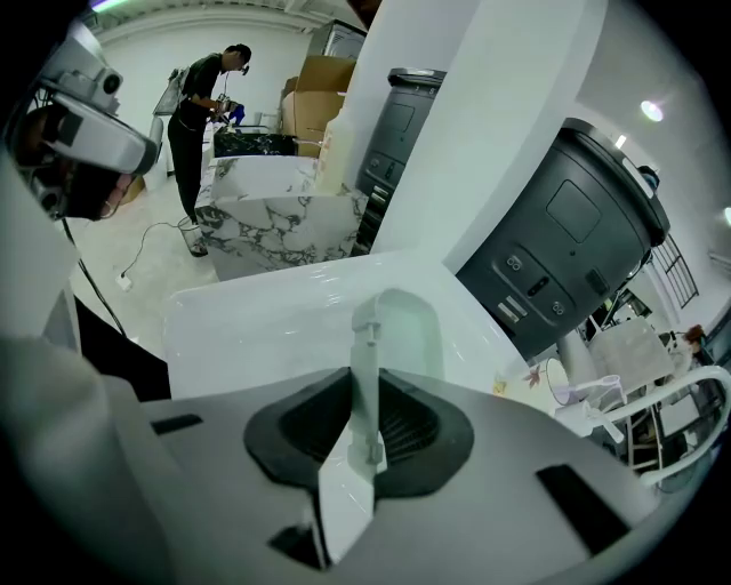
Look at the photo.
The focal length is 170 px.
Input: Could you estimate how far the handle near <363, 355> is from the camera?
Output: It's roughly 10.7 centimeters from the lens.
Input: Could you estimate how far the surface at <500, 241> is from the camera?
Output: It's roughly 46.8 centimeters from the lens.
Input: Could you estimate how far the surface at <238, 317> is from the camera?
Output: It's roughly 17.4 centimeters from the lens.
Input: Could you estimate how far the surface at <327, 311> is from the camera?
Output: It's roughly 22.4 centimeters from the lens.
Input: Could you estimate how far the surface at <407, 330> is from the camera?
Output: It's roughly 14.2 centimeters from the lens.
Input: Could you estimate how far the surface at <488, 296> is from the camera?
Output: It's roughly 55.6 centimeters from the lens.
